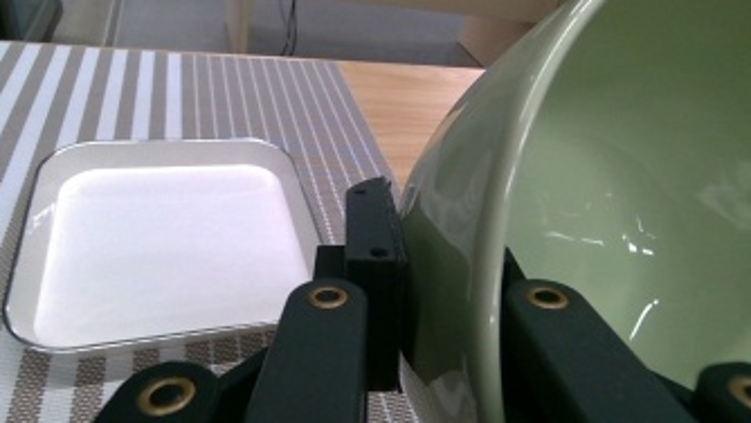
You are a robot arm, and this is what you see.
Question: If the hand sits mid-frame, which side of it, right or left, has less room to spare because of the bowl near (630, 158)?
Answer: Right

Question: If you ran np.fliplr on the photo, which side would the tray near (169, 241) appear on, left or right?
Answer: Right

Question: Which way should a virtual pan shift the view, right or left, so that the bowl near (630, 158) drifts toward the centre?
Answer: Right

